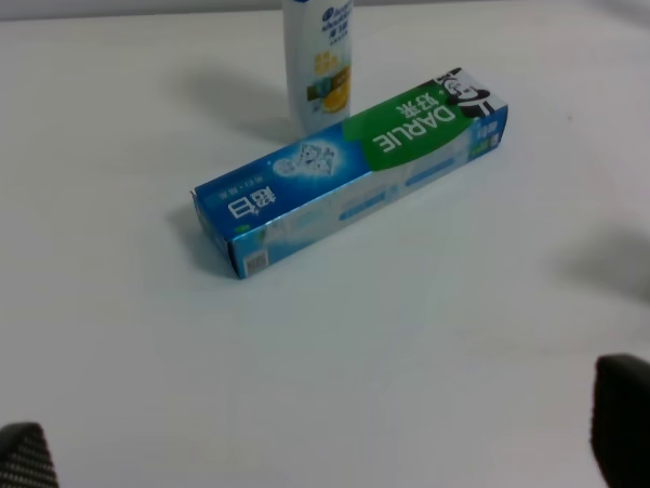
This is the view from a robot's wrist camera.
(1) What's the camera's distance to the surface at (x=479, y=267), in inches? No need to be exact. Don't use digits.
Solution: eighteen inches
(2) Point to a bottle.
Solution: (x=320, y=48)
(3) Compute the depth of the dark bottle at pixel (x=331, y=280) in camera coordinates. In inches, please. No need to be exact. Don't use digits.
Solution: dark bottle not visible
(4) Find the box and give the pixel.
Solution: (x=349, y=173)
